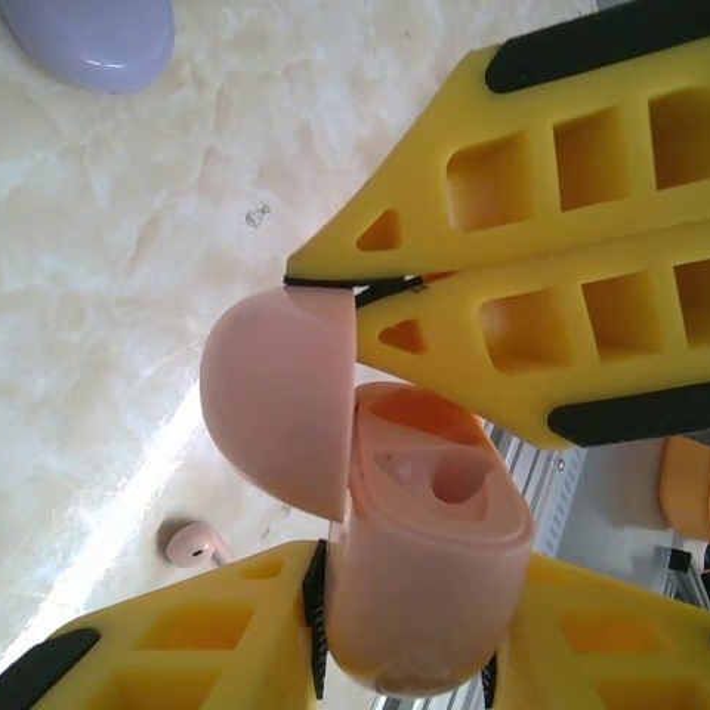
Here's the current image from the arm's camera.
<question>What's the physical length of the pink earbud at column 193, row 545 (centimeters)?</question>
<answer>2.1 centimetres.</answer>
<question>How much is the width of the pink earbud at column 193, row 545 (centimeters)?</question>
<answer>1.4 centimetres.</answer>
<question>Which of the tabletop at column 86, row 296 or the pink case at column 426, row 548 is the shorter distance from the camera?</question>
<answer>The pink case.</answer>
<question>How far apart are the pink case at column 426, row 548 and the pink earbud at column 193, row 545 in real space, point to point (centimeters)?</question>
<answer>18.0 centimetres.</answer>
